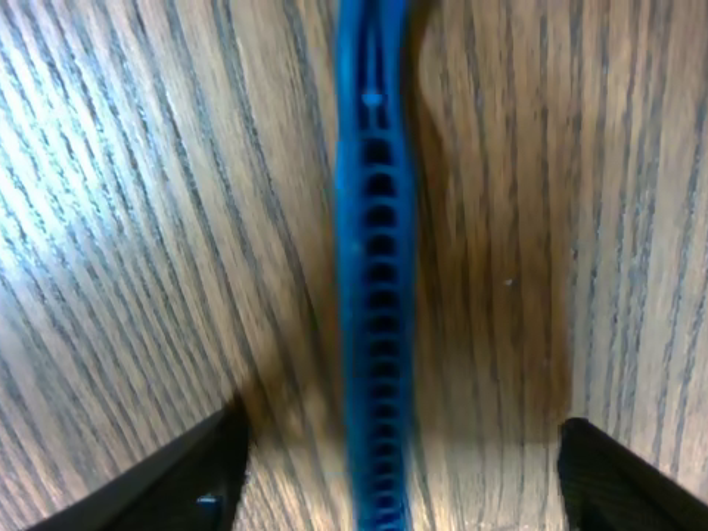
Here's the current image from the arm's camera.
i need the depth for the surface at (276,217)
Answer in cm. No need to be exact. 8 cm
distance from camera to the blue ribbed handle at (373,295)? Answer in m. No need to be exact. 0.08 m
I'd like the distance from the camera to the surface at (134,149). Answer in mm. 76 mm
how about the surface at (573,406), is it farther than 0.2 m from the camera No
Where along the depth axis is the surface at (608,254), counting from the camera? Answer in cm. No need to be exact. 8 cm
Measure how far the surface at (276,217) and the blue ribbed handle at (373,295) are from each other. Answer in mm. 21 mm
